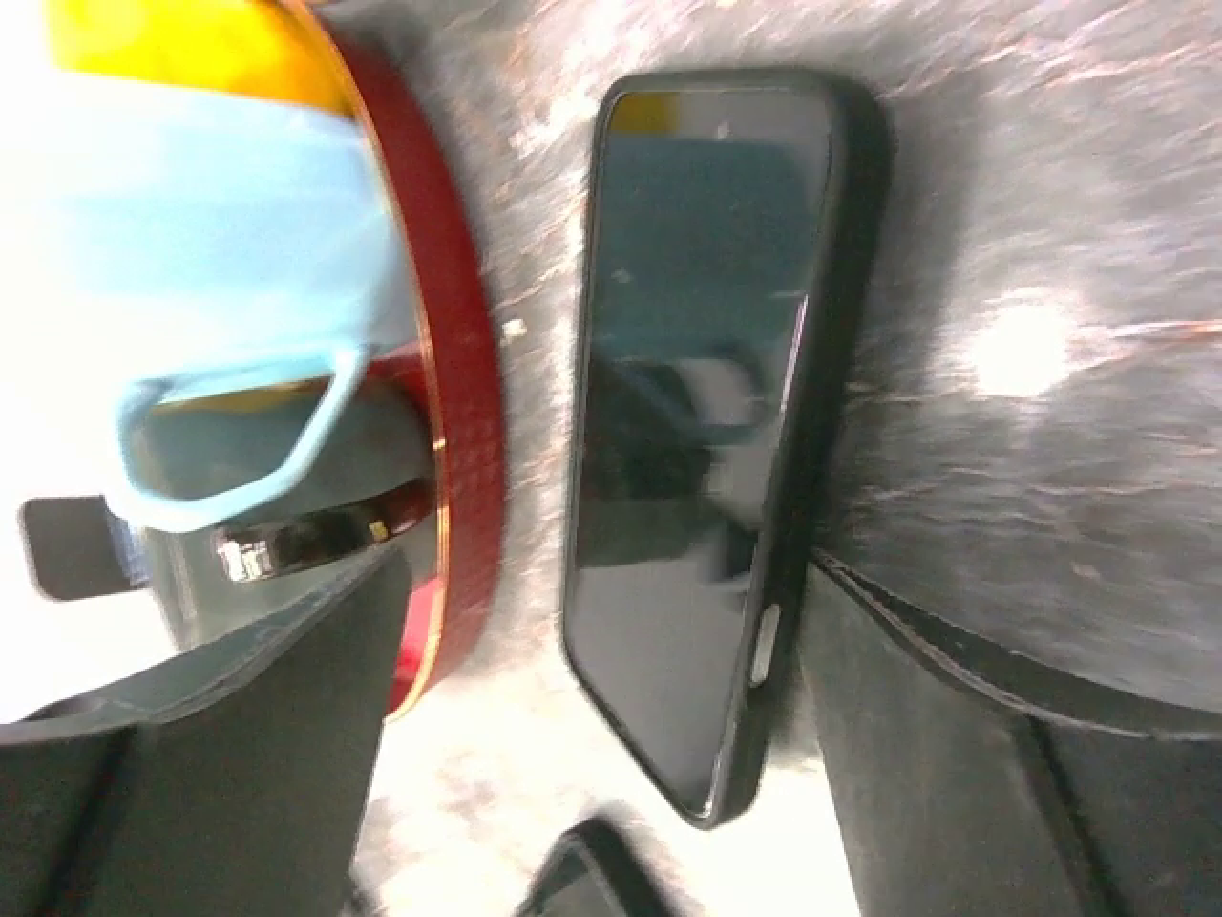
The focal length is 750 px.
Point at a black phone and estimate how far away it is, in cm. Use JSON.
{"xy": [739, 180], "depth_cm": 13.3}
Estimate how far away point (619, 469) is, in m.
0.17
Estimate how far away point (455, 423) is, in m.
0.21
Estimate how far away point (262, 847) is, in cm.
8.6
